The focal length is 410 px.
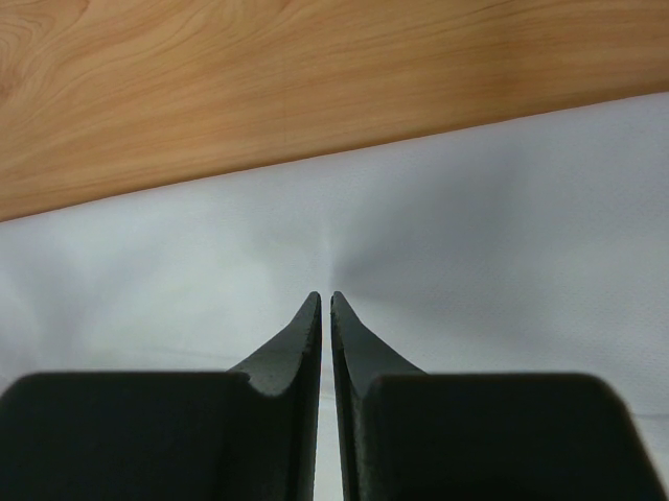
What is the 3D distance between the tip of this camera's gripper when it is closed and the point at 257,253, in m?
0.039

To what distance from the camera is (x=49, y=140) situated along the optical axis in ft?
0.628

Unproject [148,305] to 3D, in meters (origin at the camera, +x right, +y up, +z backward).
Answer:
(-0.092, -0.029, -0.205)

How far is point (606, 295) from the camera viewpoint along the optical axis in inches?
4.82

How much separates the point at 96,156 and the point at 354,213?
0.412ft

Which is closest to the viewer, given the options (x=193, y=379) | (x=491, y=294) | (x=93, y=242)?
(x=193, y=379)

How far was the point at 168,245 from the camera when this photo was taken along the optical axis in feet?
0.606

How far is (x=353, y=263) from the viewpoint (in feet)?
0.500

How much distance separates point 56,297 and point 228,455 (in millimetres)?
248

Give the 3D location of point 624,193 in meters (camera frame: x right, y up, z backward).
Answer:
(0.082, 0.015, -0.112)

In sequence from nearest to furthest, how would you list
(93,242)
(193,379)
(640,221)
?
(193,379) → (640,221) → (93,242)

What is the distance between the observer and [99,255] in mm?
205

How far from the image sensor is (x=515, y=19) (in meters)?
0.107

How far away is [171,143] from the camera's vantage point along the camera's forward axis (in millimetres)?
165

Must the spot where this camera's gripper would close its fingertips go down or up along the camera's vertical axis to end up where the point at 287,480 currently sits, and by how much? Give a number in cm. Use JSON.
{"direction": "down", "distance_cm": 1.9}

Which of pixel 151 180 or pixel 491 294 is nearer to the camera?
pixel 491 294

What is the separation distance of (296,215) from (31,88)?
5.58 inches

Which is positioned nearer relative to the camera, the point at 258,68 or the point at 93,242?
the point at 258,68

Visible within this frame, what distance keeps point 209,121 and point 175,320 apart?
0.102 meters

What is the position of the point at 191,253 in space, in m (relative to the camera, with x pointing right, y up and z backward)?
(-0.062, -0.002, -0.181)

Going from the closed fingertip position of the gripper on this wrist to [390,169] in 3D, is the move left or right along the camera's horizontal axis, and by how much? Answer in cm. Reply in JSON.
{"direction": "right", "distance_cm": 2.1}

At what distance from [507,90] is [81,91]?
17.0 cm

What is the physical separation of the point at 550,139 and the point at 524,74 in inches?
0.77

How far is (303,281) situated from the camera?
164 mm

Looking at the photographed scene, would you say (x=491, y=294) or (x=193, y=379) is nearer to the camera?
(x=193, y=379)

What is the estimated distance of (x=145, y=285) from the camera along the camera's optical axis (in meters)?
0.200

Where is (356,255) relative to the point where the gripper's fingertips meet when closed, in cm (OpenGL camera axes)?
(1.1, 1.8, -0.1)
